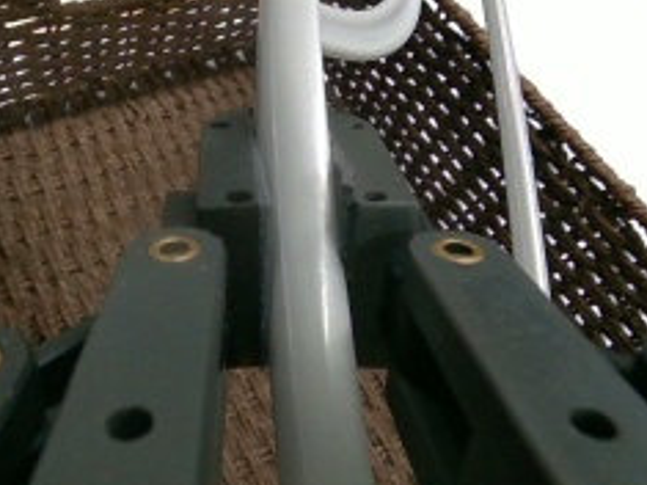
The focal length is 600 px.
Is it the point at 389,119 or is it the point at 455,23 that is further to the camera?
the point at 389,119

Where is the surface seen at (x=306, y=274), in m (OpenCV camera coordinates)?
(-0.003, 0.005, 0.088)

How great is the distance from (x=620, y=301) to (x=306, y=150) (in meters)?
0.245

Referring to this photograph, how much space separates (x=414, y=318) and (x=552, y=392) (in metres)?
0.024

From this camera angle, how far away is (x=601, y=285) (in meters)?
0.301

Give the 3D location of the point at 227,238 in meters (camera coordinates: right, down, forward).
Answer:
(-0.014, -0.001, 0.087)

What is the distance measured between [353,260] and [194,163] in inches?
10.69

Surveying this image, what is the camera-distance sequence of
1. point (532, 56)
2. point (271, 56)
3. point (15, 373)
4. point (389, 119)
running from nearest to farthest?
point (15, 373)
point (271, 56)
point (389, 119)
point (532, 56)

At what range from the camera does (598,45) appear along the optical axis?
593 mm

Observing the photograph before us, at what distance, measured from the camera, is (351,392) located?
0.083 meters

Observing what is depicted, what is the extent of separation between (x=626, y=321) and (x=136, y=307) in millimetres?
281

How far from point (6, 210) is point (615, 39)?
0.576 m

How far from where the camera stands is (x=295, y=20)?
10.5 cm

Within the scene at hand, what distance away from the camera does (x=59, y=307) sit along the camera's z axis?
0.274 meters

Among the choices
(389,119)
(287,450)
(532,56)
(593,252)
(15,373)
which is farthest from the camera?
(532,56)

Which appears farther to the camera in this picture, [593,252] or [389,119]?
[389,119]

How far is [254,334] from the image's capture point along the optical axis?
0.092m

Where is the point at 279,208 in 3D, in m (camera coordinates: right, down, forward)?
(-0.007, -0.005, 0.093)

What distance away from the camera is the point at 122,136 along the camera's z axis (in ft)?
1.109

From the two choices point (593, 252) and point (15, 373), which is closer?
point (15, 373)

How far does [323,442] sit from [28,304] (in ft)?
0.769

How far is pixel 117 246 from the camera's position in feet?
0.987

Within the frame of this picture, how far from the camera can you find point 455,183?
351 mm
